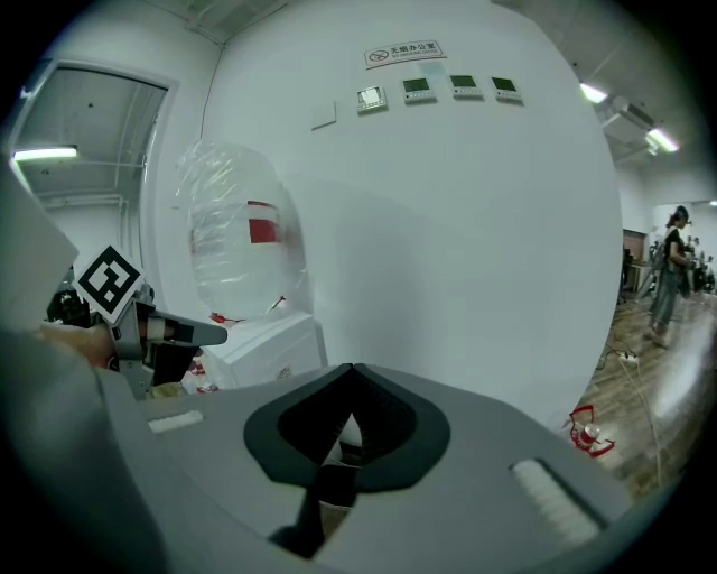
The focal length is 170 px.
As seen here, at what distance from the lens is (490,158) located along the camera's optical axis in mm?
268

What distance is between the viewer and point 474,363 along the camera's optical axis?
386 millimetres

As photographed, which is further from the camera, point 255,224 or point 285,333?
point 285,333

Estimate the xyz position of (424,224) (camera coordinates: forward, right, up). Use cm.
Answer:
(36.1, 14.9, 14.0)

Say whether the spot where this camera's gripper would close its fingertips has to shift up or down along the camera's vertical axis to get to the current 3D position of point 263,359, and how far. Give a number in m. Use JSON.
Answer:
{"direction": "down", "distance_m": 0.111}

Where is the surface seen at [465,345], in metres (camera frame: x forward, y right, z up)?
(0.387, 0.279, -0.157)

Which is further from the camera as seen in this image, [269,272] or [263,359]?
[269,272]

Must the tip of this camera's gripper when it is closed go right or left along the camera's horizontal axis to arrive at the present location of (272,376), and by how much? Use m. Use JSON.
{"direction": "left", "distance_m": 0.199}

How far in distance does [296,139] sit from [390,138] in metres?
0.293

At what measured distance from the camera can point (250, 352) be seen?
30.2 cm

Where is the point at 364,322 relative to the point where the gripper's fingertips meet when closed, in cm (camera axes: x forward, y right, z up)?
(36.6, 2.3, -5.0)

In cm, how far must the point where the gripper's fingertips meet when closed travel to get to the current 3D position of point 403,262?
33.2

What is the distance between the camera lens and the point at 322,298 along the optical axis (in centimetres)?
50.4

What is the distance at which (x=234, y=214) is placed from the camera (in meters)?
0.299

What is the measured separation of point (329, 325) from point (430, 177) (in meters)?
0.487

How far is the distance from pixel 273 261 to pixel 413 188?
374 millimetres

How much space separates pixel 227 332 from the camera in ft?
1.115

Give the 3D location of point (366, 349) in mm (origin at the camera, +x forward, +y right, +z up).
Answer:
(491, 24, -191)

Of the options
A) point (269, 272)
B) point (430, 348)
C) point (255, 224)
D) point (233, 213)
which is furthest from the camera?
point (430, 348)

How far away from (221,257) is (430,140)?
0.542 metres

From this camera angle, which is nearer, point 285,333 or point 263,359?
point 263,359

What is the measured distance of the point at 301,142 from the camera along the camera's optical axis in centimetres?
40.3

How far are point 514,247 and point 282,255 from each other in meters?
0.562

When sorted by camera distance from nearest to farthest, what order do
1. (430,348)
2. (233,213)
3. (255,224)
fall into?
(233,213), (255,224), (430,348)

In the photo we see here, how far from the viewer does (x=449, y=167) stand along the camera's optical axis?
30.7cm

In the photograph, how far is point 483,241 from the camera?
1.056ft

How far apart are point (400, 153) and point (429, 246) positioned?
235 millimetres
